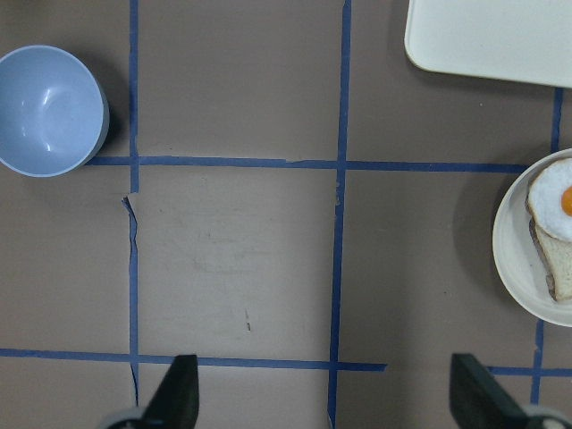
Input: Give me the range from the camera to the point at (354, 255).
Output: 0.482 meters
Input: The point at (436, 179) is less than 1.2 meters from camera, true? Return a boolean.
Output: true
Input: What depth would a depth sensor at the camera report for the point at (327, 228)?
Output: 0.481 meters
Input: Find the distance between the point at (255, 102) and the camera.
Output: 0.471 meters
